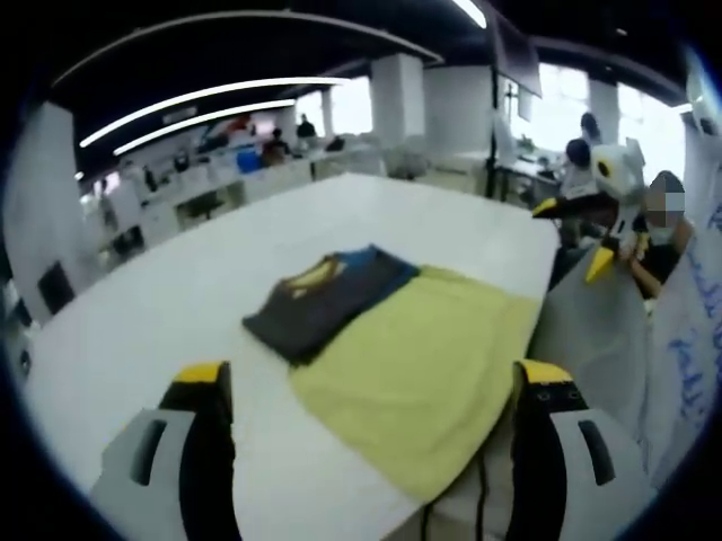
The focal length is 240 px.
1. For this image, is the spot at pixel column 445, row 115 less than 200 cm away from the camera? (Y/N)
N.
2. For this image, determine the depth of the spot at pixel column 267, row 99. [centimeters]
488.3 cm.
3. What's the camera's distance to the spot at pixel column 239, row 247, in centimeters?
63.5 cm.
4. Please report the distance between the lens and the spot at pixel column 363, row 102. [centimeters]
465.7 cm.
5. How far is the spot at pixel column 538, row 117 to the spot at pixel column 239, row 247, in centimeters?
458.7 cm.
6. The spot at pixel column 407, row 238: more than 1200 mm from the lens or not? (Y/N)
N.
